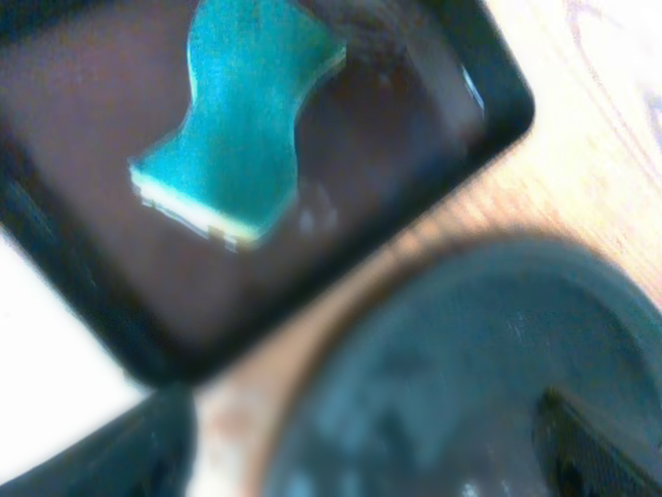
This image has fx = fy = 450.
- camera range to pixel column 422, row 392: 28.0 centimeters
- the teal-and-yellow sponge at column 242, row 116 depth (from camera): 22.2 centimeters
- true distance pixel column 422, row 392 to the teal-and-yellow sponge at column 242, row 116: 19.4 centimeters
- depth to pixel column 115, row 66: 23.2 centimeters
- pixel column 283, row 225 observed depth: 25.6 centimeters
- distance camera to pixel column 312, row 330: 26.3 centimeters
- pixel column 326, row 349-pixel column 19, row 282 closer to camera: pixel column 19, row 282
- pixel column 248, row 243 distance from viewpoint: 25.0 centimeters
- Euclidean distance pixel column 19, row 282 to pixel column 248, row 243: 10.7 centimeters
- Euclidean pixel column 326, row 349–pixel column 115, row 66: 18.6 centimeters
